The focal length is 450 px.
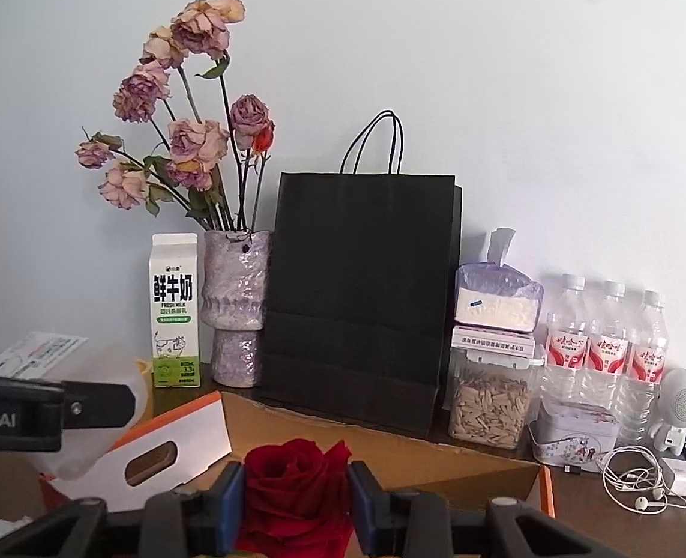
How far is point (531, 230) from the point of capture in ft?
1.94

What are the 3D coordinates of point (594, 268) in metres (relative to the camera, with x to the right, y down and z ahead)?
(0.354, -0.031, 0.560)

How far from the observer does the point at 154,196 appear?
0.62 m

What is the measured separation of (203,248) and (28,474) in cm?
41.1

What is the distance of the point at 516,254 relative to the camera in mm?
601

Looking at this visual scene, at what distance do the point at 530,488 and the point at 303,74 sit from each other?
678 mm

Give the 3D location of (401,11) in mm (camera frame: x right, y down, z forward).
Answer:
(104, -445, 635)

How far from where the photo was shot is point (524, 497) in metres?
0.32

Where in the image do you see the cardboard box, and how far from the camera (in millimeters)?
[416, 456], 360 millimeters

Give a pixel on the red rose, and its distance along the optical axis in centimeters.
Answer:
(299, 498), 11.9 centimeters

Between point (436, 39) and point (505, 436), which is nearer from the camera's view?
point (505, 436)

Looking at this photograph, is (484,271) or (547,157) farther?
(547,157)

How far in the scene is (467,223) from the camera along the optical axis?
2.049 ft

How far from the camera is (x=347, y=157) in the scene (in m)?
0.68

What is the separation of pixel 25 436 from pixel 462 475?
33.5 cm

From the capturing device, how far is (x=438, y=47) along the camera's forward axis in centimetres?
62.1

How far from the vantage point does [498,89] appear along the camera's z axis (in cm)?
59.5

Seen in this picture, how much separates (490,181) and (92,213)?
0.83 metres
